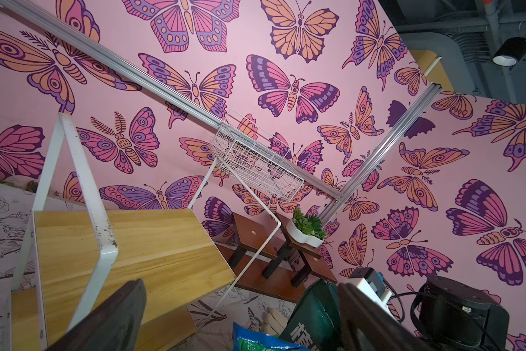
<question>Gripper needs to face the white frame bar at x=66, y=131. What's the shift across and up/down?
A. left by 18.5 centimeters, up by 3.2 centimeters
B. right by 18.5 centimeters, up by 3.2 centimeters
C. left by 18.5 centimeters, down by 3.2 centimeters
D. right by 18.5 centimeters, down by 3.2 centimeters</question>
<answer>A.</answer>
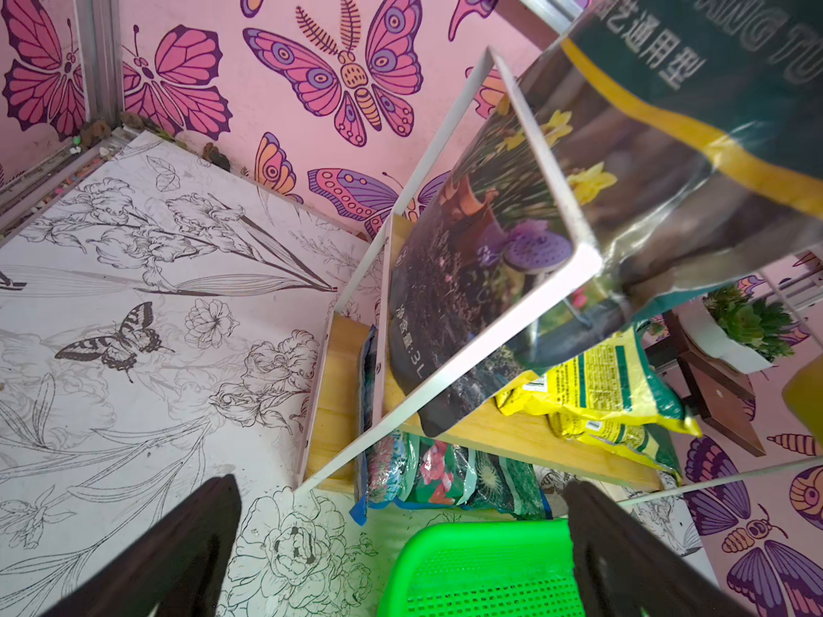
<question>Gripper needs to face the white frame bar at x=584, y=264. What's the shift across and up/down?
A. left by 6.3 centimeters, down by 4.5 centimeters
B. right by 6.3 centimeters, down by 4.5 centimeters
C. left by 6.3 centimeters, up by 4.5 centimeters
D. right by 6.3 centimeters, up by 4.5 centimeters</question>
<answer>D.</answer>
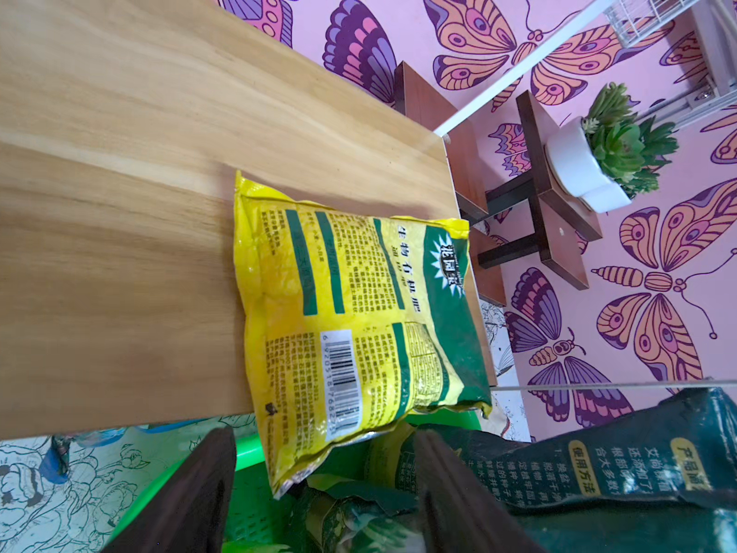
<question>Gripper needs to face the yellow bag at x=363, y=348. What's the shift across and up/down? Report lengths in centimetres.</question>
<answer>Right by 1.5 centimeters, up by 0.6 centimeters.</answer>
